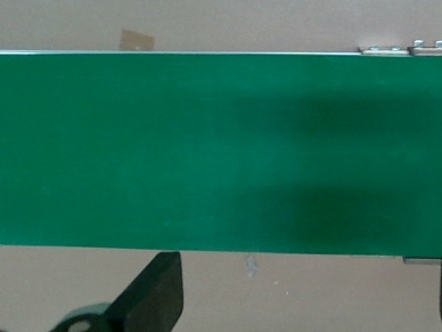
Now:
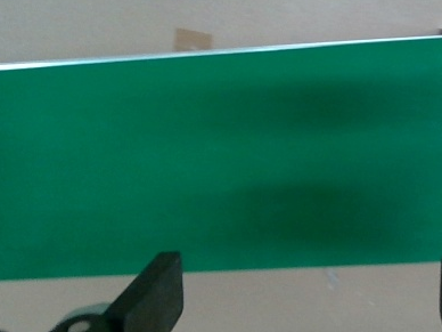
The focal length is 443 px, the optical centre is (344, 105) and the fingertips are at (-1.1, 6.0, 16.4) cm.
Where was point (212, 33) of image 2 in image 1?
[154, 36]
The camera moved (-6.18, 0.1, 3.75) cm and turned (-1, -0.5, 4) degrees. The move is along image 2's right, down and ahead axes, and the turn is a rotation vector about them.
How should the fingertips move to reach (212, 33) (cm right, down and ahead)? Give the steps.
In image 1: (154, 36)
Lens distortion: small
Without the rotation = (154, 36) rotated by (1, 0.5, -4) degrees = (153, 42)
Disparity in x = 153 − 212 = -59 px
Pixels from centre = 153 − 344 = -191 px
Depth = (focal length × move right − pixels from centre × move ahead) / disparity = (443 × (-6.18) − (-191) × 3.75) / (-59) = (-2737.74 − (-716.25)) / (-59) = -2021.49 / (-59) = 34.3 cm
Right of the camera = (x − centre x) × depth / focal length = (212 − 344) × 34.3 / 443 = -10.2 cm
Down from the camera = (y − centre y) × depth / focal length = (33 − 105) × 34.3 / 443 = -5.6 cm
From the fingertips = (right, down, depth) − fingertips = (-10.2, -5.6, 34.3) − (-1.1, 6.0, 16.4) = (-9.1, -11.6, 17.9) cm
Is that point where the fingertips would close? no
